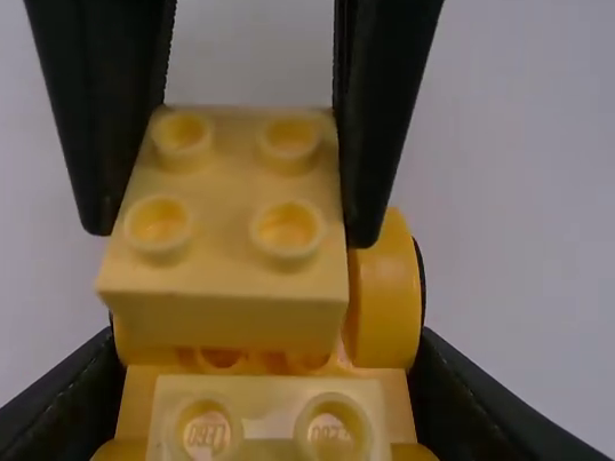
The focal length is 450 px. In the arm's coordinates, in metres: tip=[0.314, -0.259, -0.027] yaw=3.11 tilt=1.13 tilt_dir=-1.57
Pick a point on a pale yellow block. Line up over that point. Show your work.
Pale yellow block: pixel (270, 424)
Where the gripper would land: (262, 352)
Error right in the picture ≈ 0.003 m
Error up in the picture ≈ -0.020 m
Picture right, in the arm's axes = (cos(yaw), sin(yaw)) = (cos(3.11), sin(3.11)) = (-1.000, 0.032)
Picture up, in the arm's axes = (-sin(yaw), cos(yaw)) = (-0.032, -1.000)
Move = error right × picture right + error up × picture up = 0.003 × (-1.000, 0.032) + (-0.020) × (-0.032, -1.000) = (-0.002, 0.020) m
Goal = tip + move = (0.314, -0.259) + (-0.002, 0.020) = (0.312, -0.239) m
Length of the move = √((-0.002)² + 0.020²) = 0.02010 m
Already lined up (within 0.02 m)? 0.02010 ≥ 0.02, so no
